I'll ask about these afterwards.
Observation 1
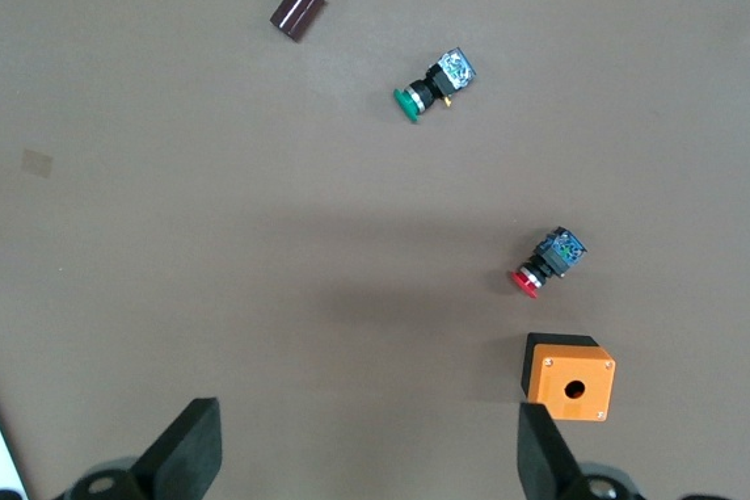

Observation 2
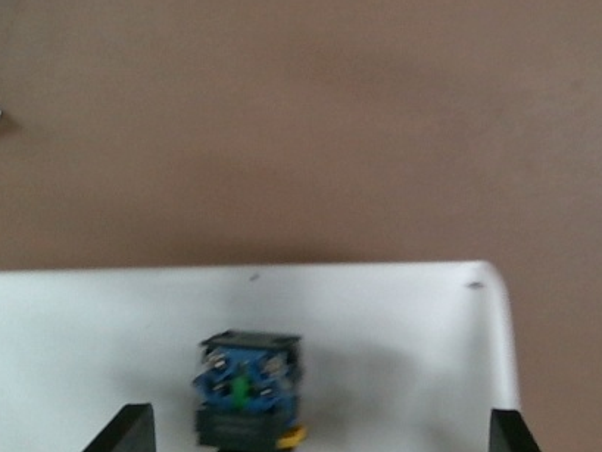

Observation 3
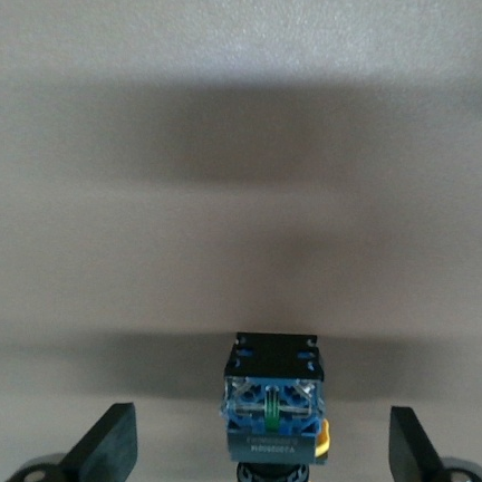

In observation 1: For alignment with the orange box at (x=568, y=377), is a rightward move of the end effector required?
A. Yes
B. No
A
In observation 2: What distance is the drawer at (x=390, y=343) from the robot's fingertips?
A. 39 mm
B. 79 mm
B
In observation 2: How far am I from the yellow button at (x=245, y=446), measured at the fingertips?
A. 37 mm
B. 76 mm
B
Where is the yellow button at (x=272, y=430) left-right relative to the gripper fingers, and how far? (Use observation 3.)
Right by 3 mm
